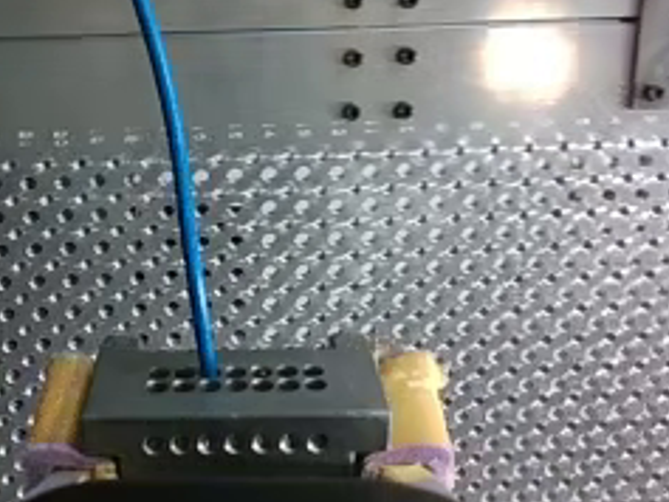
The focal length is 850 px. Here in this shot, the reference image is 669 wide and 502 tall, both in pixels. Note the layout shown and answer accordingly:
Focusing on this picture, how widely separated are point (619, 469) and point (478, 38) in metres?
0.295

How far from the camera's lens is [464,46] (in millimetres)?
492

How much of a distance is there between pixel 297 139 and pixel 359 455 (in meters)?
0.389

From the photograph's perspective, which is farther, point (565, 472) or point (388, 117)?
point (565, 472)

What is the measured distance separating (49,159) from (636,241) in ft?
1.155

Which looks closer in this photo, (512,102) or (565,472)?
(512,102)

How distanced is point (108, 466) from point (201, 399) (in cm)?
1.5

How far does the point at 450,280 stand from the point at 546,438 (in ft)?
0.416

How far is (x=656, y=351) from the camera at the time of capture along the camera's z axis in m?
0.561

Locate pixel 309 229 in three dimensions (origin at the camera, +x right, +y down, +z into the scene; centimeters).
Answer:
(-1.5, -1.3, 50.7)

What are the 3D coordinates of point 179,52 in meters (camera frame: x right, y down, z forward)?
(-0.086, -0.111, 0.469)

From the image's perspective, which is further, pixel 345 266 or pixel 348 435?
pixel 345 266

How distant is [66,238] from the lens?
48.7 centimetres

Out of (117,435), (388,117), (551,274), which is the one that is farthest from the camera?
(551,274)

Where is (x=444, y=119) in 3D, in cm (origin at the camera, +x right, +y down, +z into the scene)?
(6.3, -7.5, 50.1)

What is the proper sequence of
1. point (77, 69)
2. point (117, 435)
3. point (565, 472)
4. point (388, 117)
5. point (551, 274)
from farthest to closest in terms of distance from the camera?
point (565, 472) → point (551, 274) → point (388, 117) → point (77, 69) → point (117, 435)

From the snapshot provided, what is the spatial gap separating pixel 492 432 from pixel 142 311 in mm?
237

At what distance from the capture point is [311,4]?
1.553ft

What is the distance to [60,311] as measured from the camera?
19.59 inches

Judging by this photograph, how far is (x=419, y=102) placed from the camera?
1.629 feet

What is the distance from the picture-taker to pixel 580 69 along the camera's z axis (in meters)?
0.505

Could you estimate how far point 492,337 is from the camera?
54.2cm

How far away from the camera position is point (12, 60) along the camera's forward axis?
0.457 meters
